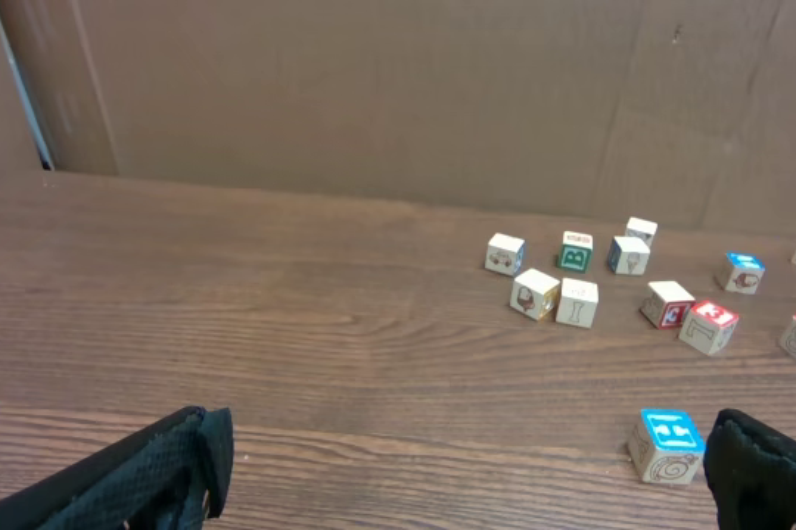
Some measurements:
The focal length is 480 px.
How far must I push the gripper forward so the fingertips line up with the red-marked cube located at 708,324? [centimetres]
Roughly 26.2 centimetres.
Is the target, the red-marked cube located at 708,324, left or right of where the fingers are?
Right.
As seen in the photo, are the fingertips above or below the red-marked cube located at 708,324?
Below.
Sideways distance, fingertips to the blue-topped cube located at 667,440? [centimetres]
Right 12.7 centimetres.
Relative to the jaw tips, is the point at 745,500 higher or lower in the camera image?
Lower.
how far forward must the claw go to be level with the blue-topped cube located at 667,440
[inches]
Roughly 5.3 inches.
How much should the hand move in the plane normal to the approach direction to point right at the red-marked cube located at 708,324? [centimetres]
Right 21.2 centimetres, down 14.4 centimetres.
